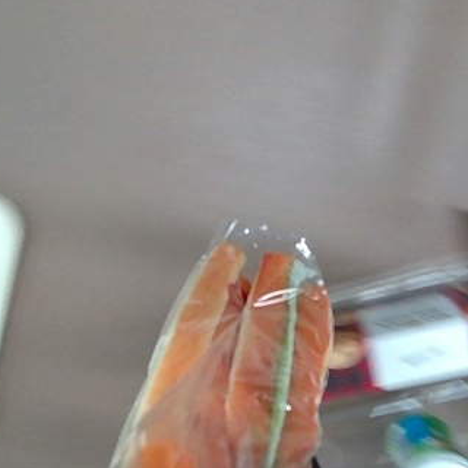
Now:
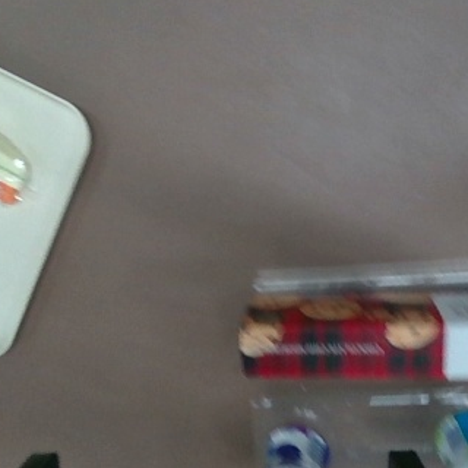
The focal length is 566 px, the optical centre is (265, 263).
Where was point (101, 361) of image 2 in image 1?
[68, 437]
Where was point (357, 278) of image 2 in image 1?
hidden
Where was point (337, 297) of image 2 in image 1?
hidden
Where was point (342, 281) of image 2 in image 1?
hidden
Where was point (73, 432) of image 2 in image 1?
out of view
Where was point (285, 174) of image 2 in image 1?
[206, 226]
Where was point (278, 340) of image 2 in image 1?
hidden
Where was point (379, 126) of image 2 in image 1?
[282, 165]
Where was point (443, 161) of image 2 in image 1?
[348, 186]
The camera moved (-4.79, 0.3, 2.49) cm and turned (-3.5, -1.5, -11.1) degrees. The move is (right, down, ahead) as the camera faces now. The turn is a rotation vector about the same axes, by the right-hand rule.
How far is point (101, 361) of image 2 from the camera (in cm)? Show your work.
Match in image 1: (68, 437)
Lens distortion: small
Without the rotation = (68, 437) rotated by (3.5, 1.5, 11.1) degrees = (61, 360)
Shift in x = 61 - 101 = -40 px
Pixels from centre = 61 - 265 = -204 px
Depth = (focal length * move right - pixels from centre * move ahead) / shift = (566 * (-4.79) - (-204) * 2.49) / (-40) = (-2711.14 - (-507.96)) / (-40) = -2203.18 / (-40) = 55.1 cm
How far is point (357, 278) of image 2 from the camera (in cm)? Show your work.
Match in image 1: hidden, so can't triangulate
Depth by eye ~ 50.0 cm
